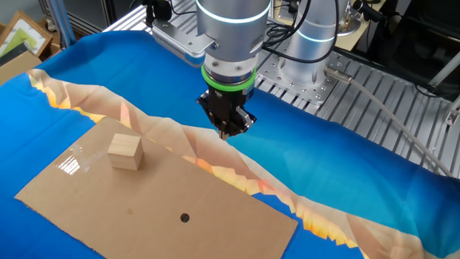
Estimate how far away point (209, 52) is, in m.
0.51
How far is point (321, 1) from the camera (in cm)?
92.9
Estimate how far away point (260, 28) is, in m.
0.49
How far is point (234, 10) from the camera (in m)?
0.44
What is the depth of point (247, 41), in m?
0.49
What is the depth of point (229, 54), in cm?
50.3
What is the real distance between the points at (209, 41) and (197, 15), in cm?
3.7
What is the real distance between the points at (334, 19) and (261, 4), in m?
0.58
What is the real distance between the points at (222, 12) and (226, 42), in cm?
4.8
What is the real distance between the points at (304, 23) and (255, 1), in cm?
59.7
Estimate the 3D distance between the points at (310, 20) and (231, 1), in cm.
60.0
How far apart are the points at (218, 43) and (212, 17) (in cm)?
3.6
